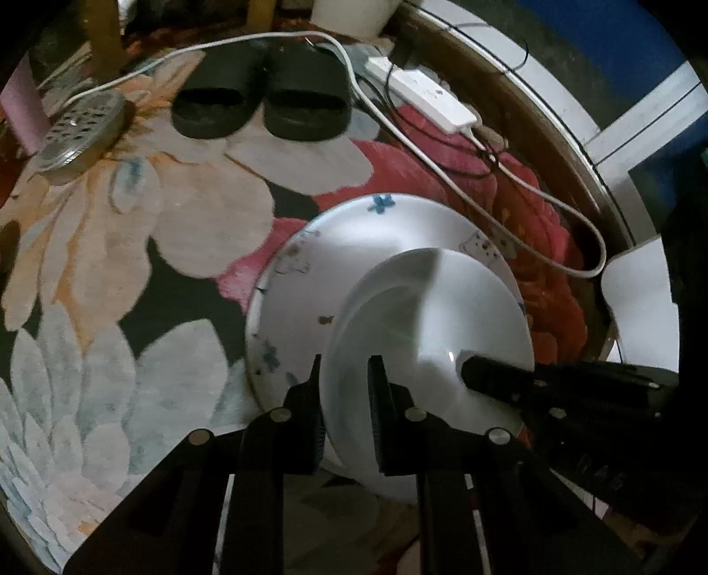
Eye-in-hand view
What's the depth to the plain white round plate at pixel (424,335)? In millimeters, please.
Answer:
136 mm.
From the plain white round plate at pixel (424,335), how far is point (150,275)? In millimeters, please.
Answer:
198 mm.
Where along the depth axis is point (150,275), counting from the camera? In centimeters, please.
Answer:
16.8 cm.
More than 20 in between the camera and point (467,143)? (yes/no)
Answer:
No.
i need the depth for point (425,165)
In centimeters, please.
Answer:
28.5 cm.
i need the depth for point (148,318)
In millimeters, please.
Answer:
160 mm.
